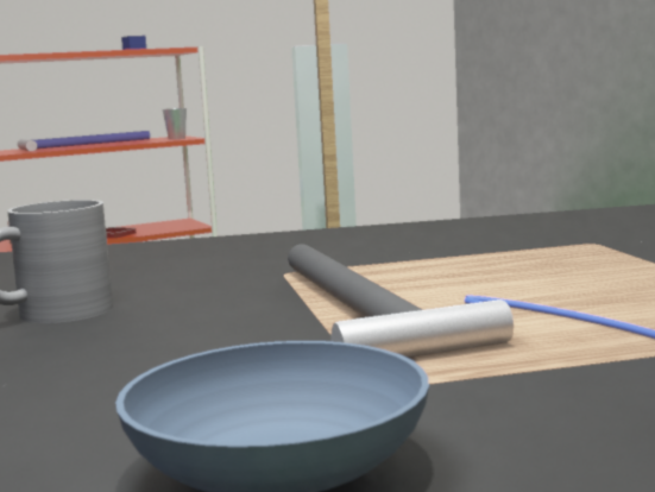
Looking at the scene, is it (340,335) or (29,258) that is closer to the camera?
(340,335)

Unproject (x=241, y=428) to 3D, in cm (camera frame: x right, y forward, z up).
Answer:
(-4.2, 45.3, -8.9)

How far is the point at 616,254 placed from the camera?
32.77 inches

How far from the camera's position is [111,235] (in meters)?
2.398

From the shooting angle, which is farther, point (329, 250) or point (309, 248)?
point (329, 250)

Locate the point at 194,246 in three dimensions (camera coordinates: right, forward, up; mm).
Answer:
(-142, 995, -1)

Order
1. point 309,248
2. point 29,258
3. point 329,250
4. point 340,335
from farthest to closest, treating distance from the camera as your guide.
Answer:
point 329,250 → point 309,248 → point 29,258 → point 340,335

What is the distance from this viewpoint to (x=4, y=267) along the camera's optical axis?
36.73 inches

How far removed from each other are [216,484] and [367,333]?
20.5 cm

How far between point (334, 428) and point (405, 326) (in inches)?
4.89

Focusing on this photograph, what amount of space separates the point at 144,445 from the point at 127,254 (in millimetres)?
617

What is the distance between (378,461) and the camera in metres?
0.377

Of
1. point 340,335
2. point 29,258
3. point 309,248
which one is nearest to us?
point 340,335

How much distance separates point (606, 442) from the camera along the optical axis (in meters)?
0.427

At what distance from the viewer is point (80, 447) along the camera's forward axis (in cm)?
45.5

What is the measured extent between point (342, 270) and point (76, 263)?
0.201 meters

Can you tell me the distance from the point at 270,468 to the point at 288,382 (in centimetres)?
12.4

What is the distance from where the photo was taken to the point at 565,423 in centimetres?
45.2

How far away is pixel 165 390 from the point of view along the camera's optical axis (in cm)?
44.6

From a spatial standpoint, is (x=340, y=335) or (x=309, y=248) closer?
(x=340, y=335)

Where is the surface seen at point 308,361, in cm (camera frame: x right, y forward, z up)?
(-1.0, 47.5, -5.9)

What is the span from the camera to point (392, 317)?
1.841 feet

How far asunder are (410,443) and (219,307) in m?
0.313
